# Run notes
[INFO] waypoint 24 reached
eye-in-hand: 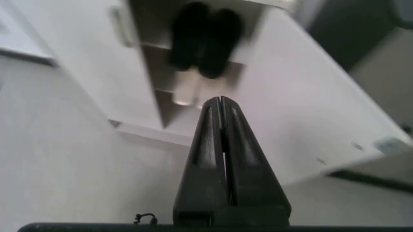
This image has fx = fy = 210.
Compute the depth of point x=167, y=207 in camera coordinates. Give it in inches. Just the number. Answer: 34.1
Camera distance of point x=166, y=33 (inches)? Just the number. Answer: 22.2
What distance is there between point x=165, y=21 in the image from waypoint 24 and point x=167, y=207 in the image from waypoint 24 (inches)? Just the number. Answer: 28.0
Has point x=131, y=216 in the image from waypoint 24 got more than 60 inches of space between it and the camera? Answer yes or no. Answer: no
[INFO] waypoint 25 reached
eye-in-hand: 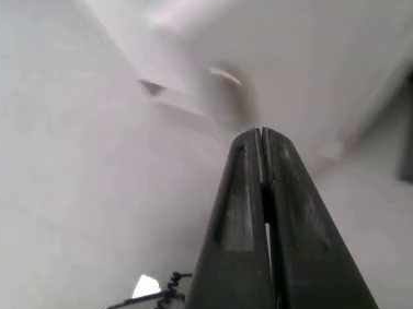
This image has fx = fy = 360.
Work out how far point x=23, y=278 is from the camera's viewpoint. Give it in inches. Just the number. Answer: 41.7
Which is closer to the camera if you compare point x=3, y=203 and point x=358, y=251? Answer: point x=358, y=251
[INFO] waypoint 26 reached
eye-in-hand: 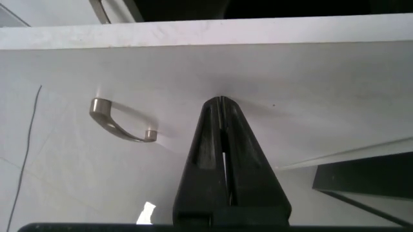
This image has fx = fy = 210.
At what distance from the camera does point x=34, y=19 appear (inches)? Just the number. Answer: 23.5
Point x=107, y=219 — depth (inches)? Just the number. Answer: 34.8
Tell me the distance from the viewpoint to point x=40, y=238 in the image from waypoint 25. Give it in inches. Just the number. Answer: 42.7
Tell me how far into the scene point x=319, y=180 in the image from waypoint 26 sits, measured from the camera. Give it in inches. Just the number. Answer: 31.8
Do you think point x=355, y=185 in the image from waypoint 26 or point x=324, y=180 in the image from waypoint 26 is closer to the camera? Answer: point x=355, y=185 in the image from waypoint 26
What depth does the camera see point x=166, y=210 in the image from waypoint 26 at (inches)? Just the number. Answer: 35.0
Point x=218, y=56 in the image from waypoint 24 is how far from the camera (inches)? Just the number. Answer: 21.4
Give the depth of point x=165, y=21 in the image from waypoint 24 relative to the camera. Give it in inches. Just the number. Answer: 22.5
